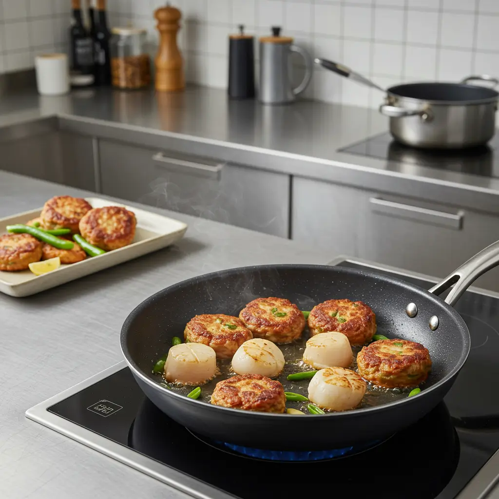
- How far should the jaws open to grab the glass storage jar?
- ~0.1 meters
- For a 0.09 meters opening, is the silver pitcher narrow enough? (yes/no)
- no
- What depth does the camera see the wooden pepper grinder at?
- ~2.8 meters
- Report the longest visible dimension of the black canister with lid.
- ~0.2 meters
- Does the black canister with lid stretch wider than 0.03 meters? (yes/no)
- yes
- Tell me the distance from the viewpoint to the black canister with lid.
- ~2.7 meters
